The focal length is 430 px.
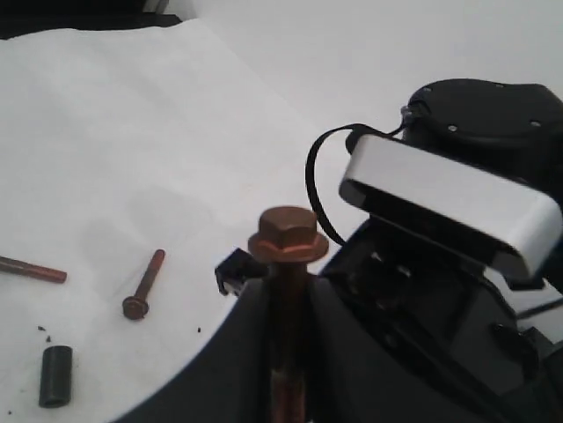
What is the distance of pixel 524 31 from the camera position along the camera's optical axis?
60.1cm

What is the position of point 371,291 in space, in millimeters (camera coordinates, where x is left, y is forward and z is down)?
(-36, 173, 39)

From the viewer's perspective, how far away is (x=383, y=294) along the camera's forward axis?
174mm

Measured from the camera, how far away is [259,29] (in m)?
0.754

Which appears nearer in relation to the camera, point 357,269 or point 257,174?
point 357,269

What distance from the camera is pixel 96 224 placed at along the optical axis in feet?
1.257

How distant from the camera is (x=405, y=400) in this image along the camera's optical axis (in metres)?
0.064

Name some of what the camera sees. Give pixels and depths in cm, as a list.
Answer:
- bolt (283, 242): 9.9 cm

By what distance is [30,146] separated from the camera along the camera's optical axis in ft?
1.312

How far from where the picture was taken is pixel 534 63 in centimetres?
61.1

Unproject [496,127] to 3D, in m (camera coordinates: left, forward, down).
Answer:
(-0.084, 0.171, -0.026)

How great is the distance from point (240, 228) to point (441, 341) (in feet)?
1.086

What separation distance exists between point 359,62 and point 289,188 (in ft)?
0.847

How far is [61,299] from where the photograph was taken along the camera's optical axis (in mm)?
323

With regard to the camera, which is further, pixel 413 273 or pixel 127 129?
pixel 127 129

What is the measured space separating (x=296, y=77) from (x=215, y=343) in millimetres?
716

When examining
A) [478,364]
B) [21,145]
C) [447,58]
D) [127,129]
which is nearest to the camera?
[478,364]

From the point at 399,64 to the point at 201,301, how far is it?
1.605ft
